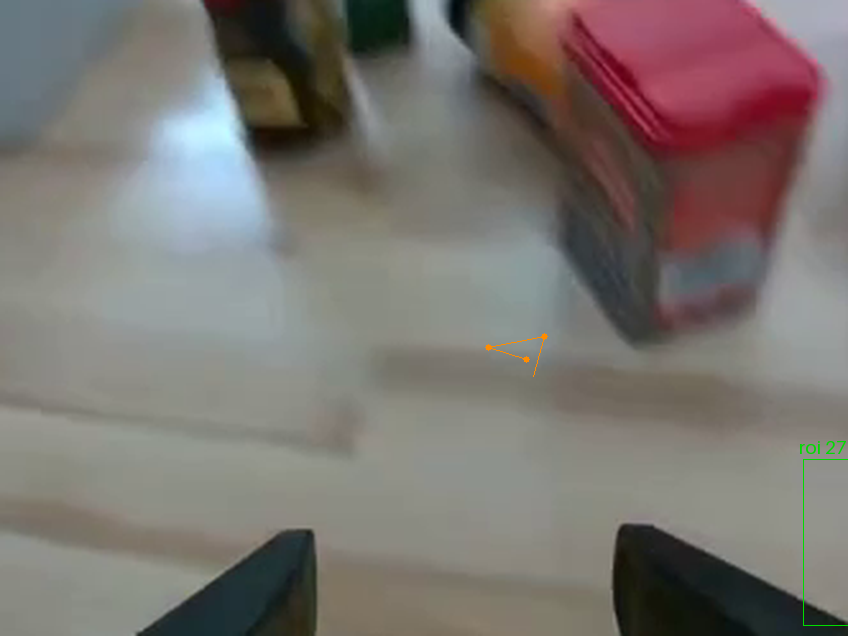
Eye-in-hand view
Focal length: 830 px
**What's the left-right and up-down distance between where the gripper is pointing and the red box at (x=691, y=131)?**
It needs 56 mm to the right and 53 mm up.

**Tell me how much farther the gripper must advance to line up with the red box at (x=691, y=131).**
Close to 111 mm.

